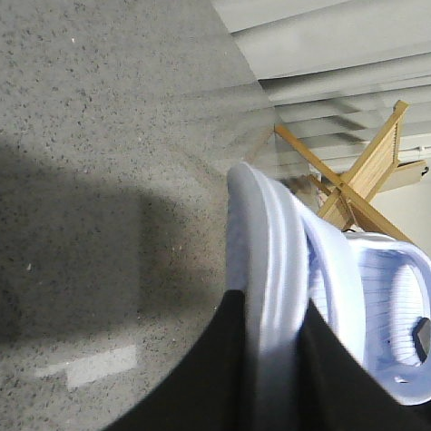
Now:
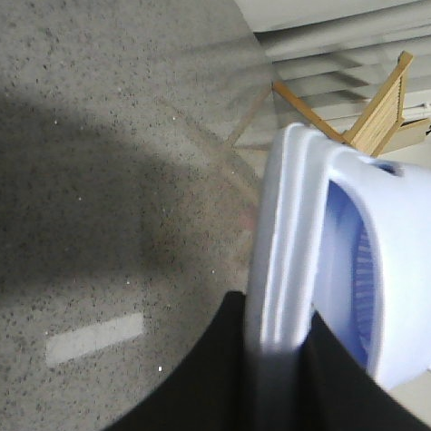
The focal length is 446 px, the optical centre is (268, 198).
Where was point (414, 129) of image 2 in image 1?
[409, 170]
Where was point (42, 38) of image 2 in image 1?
[77, 98]
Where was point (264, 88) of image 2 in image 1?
[266, 130]
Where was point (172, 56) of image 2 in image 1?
[186, 106]
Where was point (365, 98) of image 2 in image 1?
[363, 140]
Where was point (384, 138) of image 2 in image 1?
[380, 179]
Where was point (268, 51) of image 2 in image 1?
[271, 96]
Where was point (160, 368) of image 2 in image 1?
hidden
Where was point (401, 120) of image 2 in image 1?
[397, 161]
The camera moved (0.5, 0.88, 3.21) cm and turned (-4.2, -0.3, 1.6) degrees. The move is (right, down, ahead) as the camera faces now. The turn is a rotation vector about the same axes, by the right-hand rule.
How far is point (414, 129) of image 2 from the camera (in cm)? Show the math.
Match in image 1: (409, 170)
Lens distortion: small
Corrected for the turn = (409, 170) rotated by (4.2, 0.3, -1.6) degrees = (411, 133)
Shift in y = 133 - 129 = 4 px, too small to triangulate
Depth by eye ~ 164.8 cm
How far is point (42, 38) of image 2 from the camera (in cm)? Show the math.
Match in image 1: (77, 98)
Lens distortion: small
Corrected for the turn = (77, 98) rotated by (4.2, 0.3, -1.6) degrees = (73, 69)
Shift in x = 73 - 42 = 31 px
Pixels from centre = 73 - 268 = -195 px
Depth = (focal length * move right - pixels from centre * move ahead) / shift = (446 * 0.5 - (-195) * 3.21) / 31 = (223 - (-625.95)) / 31 = 848.95 / 31 = 27.4 cm
